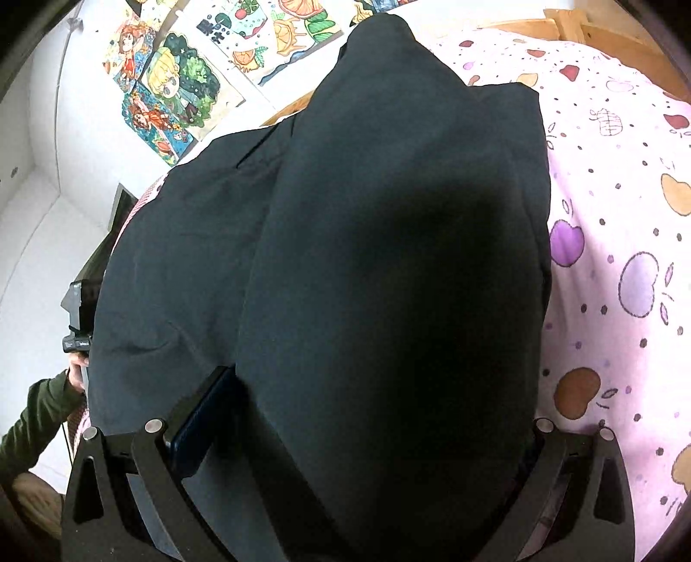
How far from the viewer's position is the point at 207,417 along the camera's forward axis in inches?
3.01

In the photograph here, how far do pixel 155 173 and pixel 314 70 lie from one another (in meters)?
0.85

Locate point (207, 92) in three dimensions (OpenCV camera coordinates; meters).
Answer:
(-0.383, -0.551, 0.504)

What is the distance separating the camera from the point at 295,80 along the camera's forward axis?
0.47 m

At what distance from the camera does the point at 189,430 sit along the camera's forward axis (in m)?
0.06

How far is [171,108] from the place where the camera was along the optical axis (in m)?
0.55

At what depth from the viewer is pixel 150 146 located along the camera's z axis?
0.70m

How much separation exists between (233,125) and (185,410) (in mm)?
792

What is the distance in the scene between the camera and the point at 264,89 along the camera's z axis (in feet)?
1.63

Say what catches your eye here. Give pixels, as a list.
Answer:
- green sleeve [34,415]

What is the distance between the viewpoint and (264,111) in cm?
55.9

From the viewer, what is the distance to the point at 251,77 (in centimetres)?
46.5

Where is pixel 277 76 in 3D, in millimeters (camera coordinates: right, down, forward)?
(-163, -511, 461)
